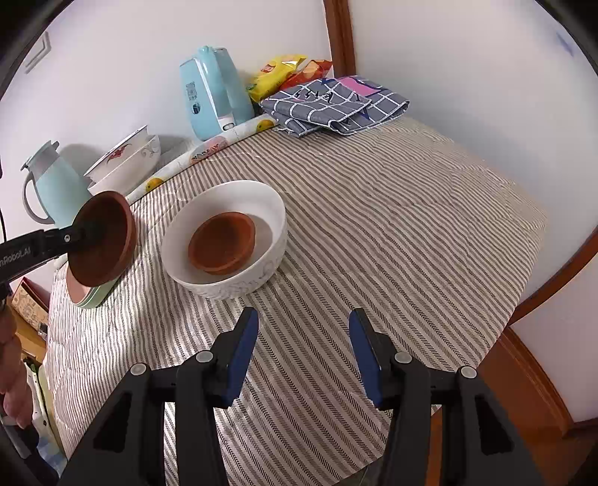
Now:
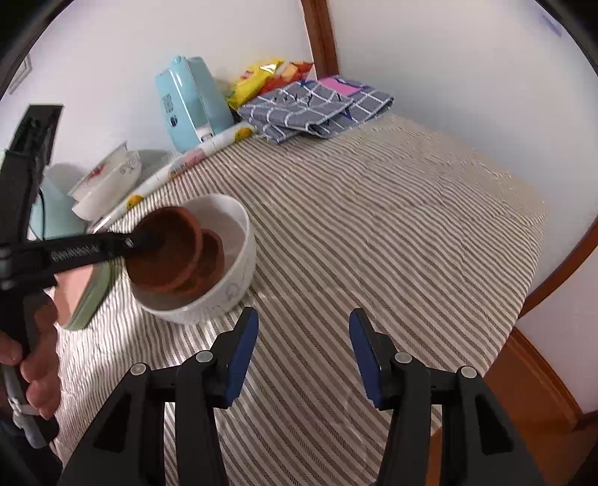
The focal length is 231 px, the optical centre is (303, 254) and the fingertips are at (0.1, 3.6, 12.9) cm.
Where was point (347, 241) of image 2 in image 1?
[366, 231]
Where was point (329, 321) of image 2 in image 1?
[352, 303]
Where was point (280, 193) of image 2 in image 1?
[303, 184]
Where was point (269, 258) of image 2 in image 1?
[295, 242]
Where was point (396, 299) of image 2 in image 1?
[409, 285]
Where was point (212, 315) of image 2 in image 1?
[240, 293]
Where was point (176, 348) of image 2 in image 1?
[202, 324]
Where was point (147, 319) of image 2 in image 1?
[170, 297]
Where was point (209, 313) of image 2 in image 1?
[237, 291]
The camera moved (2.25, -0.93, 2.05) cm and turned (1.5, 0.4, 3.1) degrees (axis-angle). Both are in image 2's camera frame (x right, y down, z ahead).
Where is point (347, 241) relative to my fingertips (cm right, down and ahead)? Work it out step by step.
Same point in image 1: (366, 231)
Lens distortion: too large to triangulate
Depth ~ 22.0 cm
Right of the camera = (x - centre x) * depth / focal length = (347 - 303) * 22.0 / 231 = 4.2 cm
Down from the camera = (y - centre y) * depth / focal length = (241 - 254) * 22.0 / 231 = -1.2 cm
Offset = (right, down, depth) - fingertips = (4.2, -1.2, 22.0) - (0.1, 3.6, 12.9) = (4.1, -4.8, 9.1) cm
Between the fingers? no
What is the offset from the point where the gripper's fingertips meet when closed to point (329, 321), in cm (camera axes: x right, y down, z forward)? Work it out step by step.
Same point in image 1: (352, 303)
Lens distortion: small
With the camera's turn undone = (352, 303) rotated by (-1.5, -0.4, -3.1) degrees = (353, 307)
Shift in x = 353 - 329 = 24 px
Pixels from centre = 353 - 303 = 50 px
Depth = (focal length * move right - pixels from centre * move ahead) / shift = (231 * 2.25 - 50 * 2.05) / 24 = (519.75 - 102.5) / 24 = 417.25 / 24 = 17.4 cm
Right of the camera ~ 2.0 cm
Down from the camera ~ 5.2 cm
Offset = (right, down, depth) - fingertips = (2.0, 5.2, 17.4) - (0.1, 3.6, 12.9) = (1.9, 1.6, 4.5) cm
Between the fingers? no
